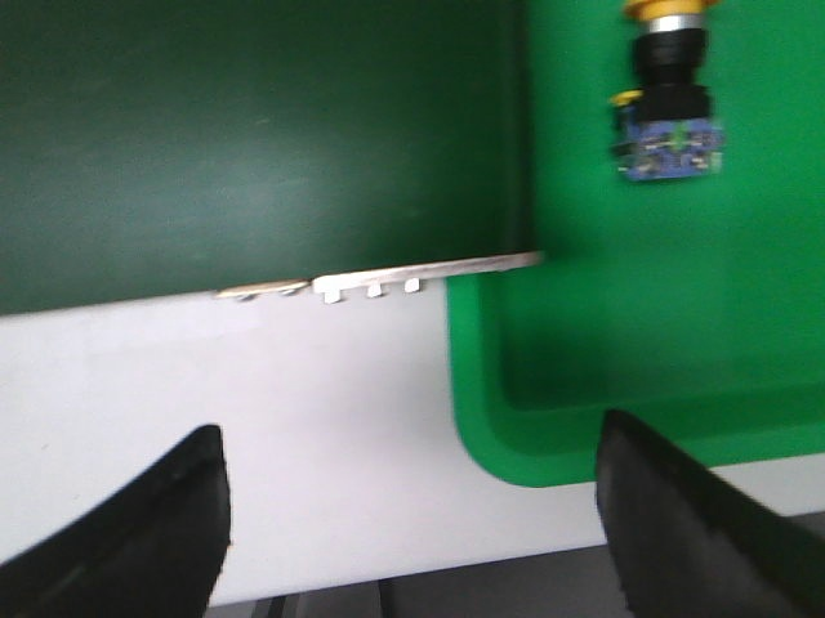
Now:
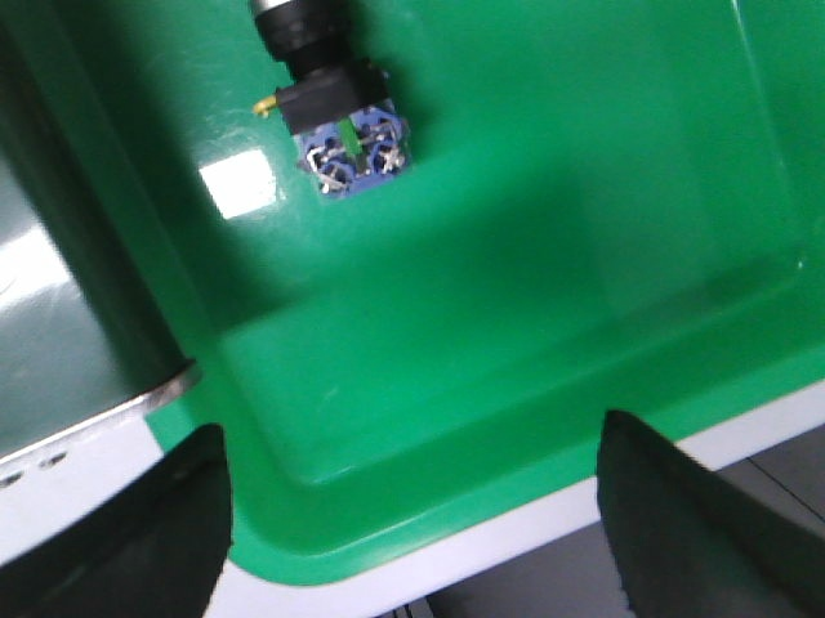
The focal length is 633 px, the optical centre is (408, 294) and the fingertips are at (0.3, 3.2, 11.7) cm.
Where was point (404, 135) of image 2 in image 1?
[719, 146]
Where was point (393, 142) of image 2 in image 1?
[708, 149]
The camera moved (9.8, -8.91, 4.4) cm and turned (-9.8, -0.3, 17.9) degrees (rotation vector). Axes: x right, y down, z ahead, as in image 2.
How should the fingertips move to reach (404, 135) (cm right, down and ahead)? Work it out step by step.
In image 1: (719, 146)
Lens distortion: small
Without the rotation = (719, 146) rotated by (9.8, 0.3, -17.9) degrees = (663, -71)
Disparity in x = 663 - 404 = 259 px
Pixels from centre = 663 - 408 = 255 px
Depth = (focal length * move right - pixels from centre * move ahead) / disparity = (633 * 9.8 - 255 * 4.4) / 259 = (6203.4 - 1122) / 259 = 5081.4 / 259 = 19.6 cm
Right of the camera = (x - centre x) * depth / focal length = (404 - 408) * 19.6 / 633 = -0.1 cm
Down from the camera = (y - centre y) * depth / focal length = (135 - 294) * 19.6 / 633 = -4.9 cm
From the fingertips = (right, down, depth) - fingertips = (-0.1, -4.9, 19.6) - (0.3, 3.2, 11.7) = (-0.4, -8.1, 7.9) cm
Between the fingers? no
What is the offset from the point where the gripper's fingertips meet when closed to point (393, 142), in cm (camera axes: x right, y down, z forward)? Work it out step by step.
In image 1: (708, 149)
Lens distortion: small
Without the rotation = (708, 149) rotated by (9.8, 0.3, -17.9) degrees = (652, -64)
Disparity in x = 652 - 393 = 259 px
Pixels from centre = 652 - 408 = 244 px
Depth = (focal length * move right - pixels from centre * move ahead) / disparity = (633 * 9.8 - 244 * 4.4) / 259 = (6203.4 - 1073.6) / 259 = 5129.8 / 259 = 19.8 cm
Right of the camera = (x - centre x) * depth / focal length = (393 - 408) * 19.8 / 633 = -0.5 cm
Down from the camera = (y - centre y) * depth / focal length = (142 - 294) * 19.8 / 633 = -4.8 cm
From the fingertips = (right, down, depth) - fingertips = (-0.5, -4.8, 19.8) - (0.3, 3.2, 11.7) = (-0.8, -8.0, 8.1) cm
Between the fingers? no
